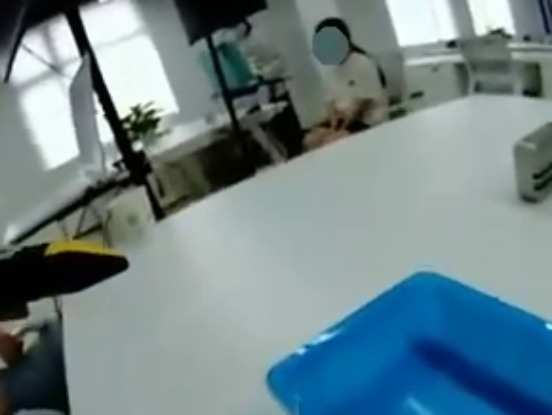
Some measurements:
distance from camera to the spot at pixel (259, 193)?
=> 68.2 centimetres
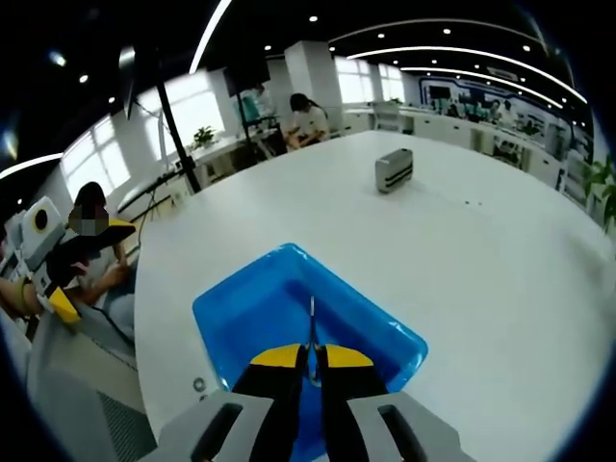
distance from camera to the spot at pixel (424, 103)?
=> 420.0 centimetres
